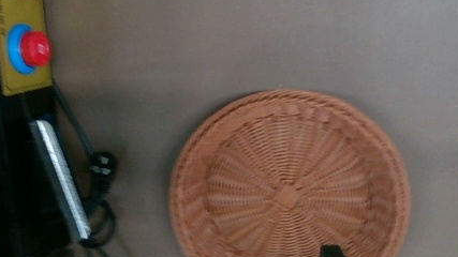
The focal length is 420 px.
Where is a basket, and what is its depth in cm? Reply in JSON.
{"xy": [287, 174], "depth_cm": 54.7}
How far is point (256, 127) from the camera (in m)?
0.534
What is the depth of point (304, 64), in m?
0.531
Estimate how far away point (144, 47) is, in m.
0.542
